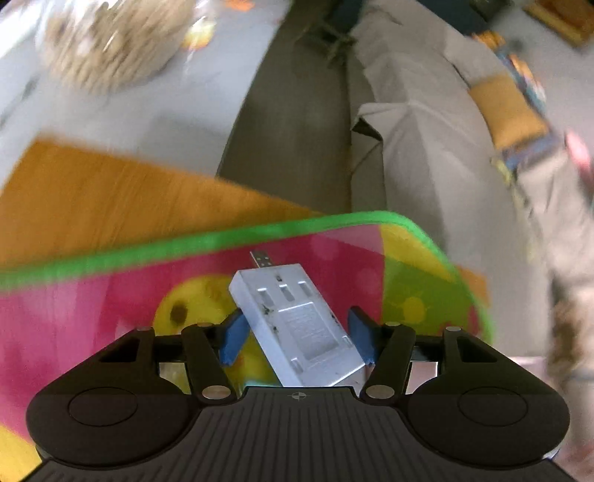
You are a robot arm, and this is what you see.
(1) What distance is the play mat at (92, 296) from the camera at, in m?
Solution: 0.127 m
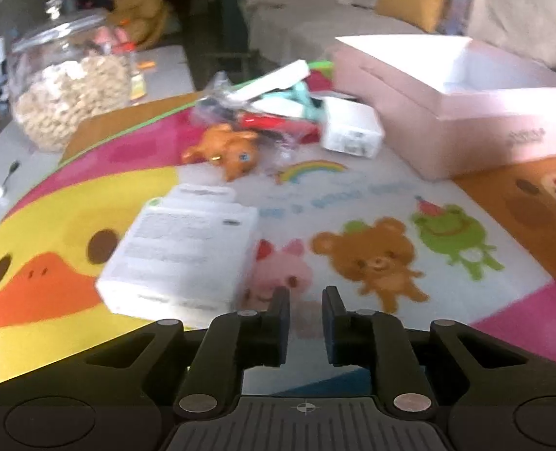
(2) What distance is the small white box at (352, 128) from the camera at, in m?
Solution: 0.264 m
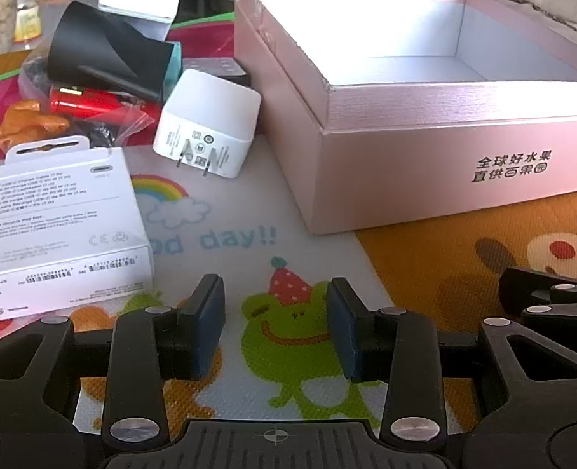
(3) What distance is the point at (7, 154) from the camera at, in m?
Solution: 0.190 m
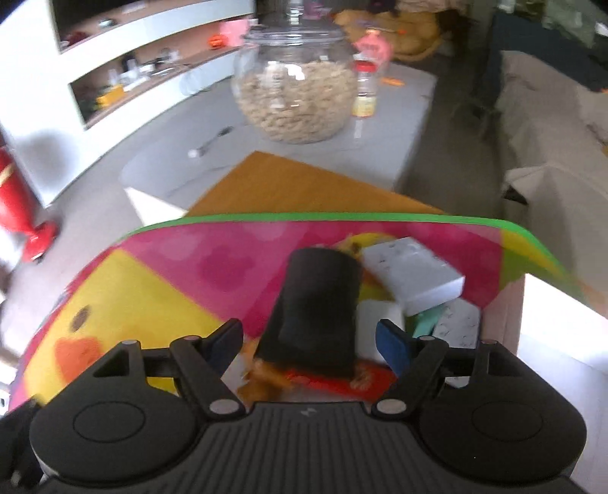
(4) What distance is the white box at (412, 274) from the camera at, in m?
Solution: 0.197 m
